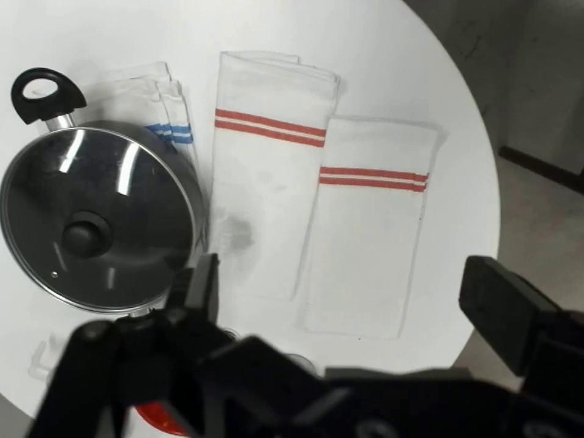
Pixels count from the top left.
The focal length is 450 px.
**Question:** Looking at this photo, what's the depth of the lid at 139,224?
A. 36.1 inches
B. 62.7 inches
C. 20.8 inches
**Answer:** C

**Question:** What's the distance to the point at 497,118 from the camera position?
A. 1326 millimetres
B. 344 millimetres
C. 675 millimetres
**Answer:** A

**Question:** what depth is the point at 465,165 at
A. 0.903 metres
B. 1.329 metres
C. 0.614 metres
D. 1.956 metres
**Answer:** C

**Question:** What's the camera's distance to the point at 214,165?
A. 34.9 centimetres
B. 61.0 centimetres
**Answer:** B

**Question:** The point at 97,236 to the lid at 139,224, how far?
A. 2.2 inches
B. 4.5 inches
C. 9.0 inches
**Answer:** A

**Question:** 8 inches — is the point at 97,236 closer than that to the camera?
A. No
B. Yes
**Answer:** A

